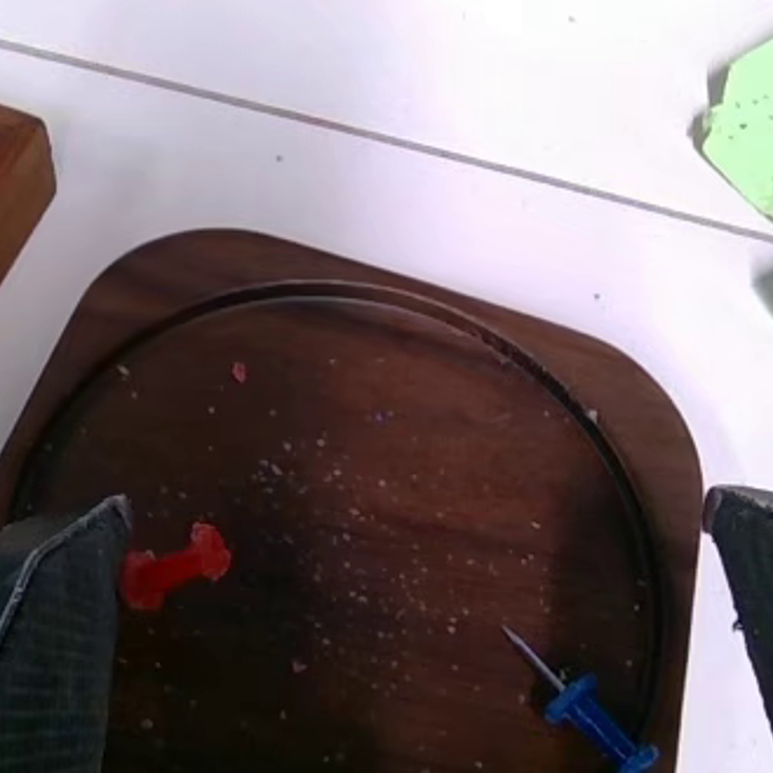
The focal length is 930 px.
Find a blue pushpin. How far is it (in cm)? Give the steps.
Position in the image: (574, 703)
Opposite edges: (502, 629), (645, 772)
Apparent size = √((645 − 502)² + (772 − 629)²) = 202 px
Actual size ≈ 2.4 cm
Distance from the camera = focal length × actual size ÷ apparent size = 930 × 2.4 ÷ 202 = 11.0 cm
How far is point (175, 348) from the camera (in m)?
0.134
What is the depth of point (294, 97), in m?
0.178
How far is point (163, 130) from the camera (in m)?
0.170
